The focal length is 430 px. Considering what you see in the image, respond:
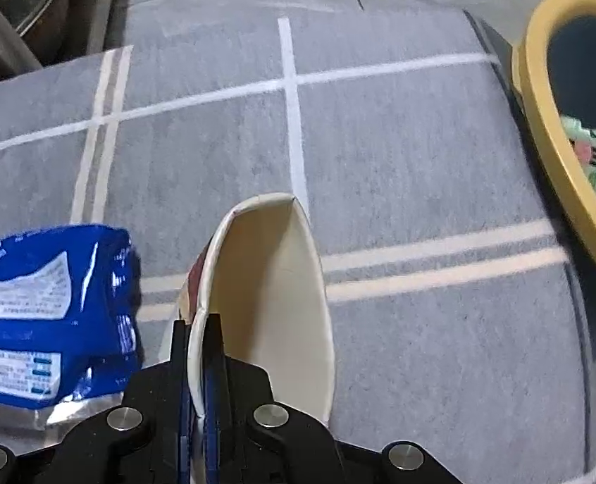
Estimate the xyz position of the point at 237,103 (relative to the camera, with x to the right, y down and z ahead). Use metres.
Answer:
(-0.034, -0.083, 0.251)

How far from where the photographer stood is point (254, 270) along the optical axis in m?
0.142

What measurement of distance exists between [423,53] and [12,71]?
35.4cm

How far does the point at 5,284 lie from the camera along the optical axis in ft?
0.633

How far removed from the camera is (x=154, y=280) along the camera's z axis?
0.212m

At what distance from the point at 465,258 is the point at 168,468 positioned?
173 mm

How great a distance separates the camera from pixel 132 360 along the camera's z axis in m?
0.186

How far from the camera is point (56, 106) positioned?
0.268 metres

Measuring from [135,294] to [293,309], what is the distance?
0.103m

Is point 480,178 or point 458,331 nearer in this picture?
point 458,331

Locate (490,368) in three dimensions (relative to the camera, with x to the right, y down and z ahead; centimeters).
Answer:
(9.1, 5.7, 18.0)

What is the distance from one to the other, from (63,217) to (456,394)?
0.769 feet

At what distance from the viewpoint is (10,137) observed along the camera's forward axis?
0.262 metres

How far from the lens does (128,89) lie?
0.266 meters

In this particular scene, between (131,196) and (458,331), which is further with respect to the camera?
(131,196)

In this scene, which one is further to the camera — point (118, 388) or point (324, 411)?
point (118, 388)

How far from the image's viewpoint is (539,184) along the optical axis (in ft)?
0.690

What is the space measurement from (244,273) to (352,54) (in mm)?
182

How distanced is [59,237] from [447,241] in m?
0.196

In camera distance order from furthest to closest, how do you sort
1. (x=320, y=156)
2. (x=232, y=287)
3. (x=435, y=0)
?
(x=435, y=0) → (x=320, y=156) → (x=232, y=287)

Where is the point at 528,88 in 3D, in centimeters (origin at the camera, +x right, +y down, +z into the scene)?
(13.0, -7.9, 20.2)

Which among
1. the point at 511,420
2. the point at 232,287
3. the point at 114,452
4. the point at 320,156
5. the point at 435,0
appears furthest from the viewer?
the point at 435,0

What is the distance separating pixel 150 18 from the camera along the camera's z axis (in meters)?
0.646
